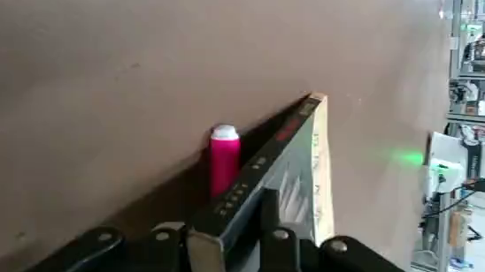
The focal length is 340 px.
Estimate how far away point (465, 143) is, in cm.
106.2
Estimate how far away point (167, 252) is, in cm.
10.0
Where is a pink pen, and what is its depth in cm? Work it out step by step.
Location: (225, 139)
Edge pixels: (211, 160), (238, 160)
Apparent span = 238 − 211 = 27 px
Real span ≈ 1.5 cm
Depth = focal length × real span ÷ apparent span = 340 × 1.5 ÷ 27 = 18.9 cm
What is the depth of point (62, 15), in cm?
11.9
